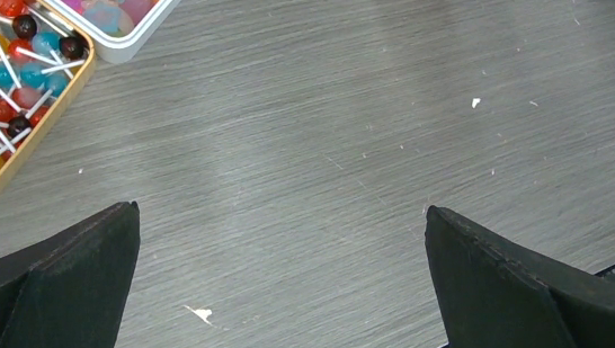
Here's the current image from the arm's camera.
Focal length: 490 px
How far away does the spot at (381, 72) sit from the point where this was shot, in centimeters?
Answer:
Around 38.5 cm.
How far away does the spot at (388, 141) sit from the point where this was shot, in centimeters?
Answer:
Around 39.0 cm.
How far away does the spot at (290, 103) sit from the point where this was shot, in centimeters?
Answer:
Around 35.7 cm.
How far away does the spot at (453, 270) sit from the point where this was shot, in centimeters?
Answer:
Around 12.6 cm.
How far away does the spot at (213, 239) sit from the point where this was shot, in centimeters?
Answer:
Around 34.1 cm.
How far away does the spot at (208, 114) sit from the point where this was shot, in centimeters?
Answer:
Around 33.5 cm.
